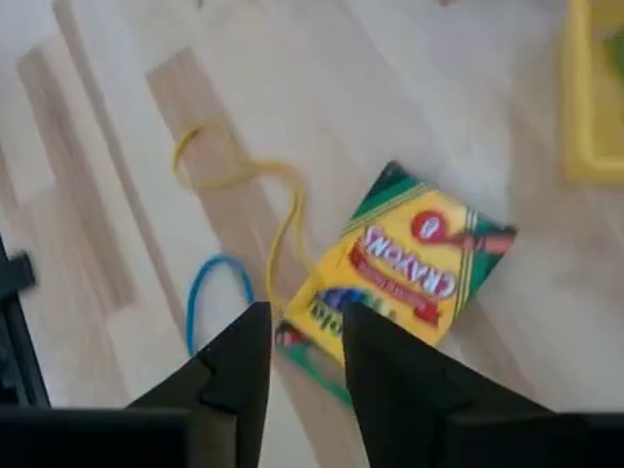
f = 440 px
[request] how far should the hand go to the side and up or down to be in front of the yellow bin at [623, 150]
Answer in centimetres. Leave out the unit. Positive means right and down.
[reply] [16.1, -2.3]
